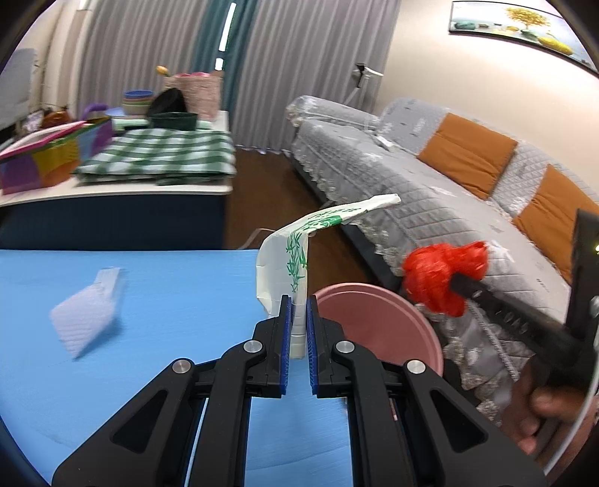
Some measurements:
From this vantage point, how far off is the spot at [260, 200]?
I'd say 118.6 centimetres.
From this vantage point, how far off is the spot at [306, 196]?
I'd say 135.8 centimetres.
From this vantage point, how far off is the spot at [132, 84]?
I'd say 121.4 centimetres.
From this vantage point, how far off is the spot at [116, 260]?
I'd say 26.0 centimetres.
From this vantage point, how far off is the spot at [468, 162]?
I'd say 86.4 centimetres.
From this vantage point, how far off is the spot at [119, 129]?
I'd say 45.8 centimetres.
